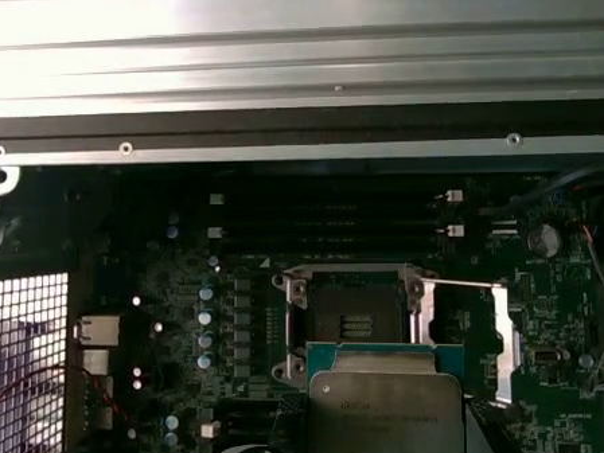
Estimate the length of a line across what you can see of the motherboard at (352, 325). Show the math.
Real span ≈ 28.1 cm
Endpoints: (120, 322), (596, 329)
Span in pixels = √((596 − 120)² + (329 − 322)²) = 476 px
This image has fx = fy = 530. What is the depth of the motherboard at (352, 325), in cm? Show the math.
Depth = focal length × real span / span in pixels = 530 × 28.1 / 476 = 31.3 cm
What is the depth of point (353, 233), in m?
0.329
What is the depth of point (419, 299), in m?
0.316
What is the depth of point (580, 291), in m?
0.316
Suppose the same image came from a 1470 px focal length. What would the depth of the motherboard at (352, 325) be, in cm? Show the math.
Depth = focal length × real span / span in pixels = 1470 × 28.1 / 476 = 86.8 cm
